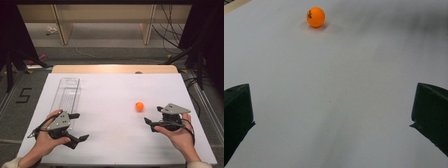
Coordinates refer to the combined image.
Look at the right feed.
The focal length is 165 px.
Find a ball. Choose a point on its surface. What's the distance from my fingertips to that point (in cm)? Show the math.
Where the fingertips would meet: at (333, 87), depth ≈ 11.4 cm
Ball: at (316, 17), depth ≈ 34.4 cm
Ahead = object depth - fingertip depth = 34.4 - 11.4 = 23.0 cm
Right of the fingertips ≈ -1.5 cm
Down from the fingertips ≈ -13.3 cm
Total distance = √(ahead² + right² + down²) = √(23.0² + (-1.5)² + (-13.3)²) = 26.6 cm
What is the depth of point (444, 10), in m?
0.410
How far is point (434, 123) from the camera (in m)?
0.077
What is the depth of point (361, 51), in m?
0.310
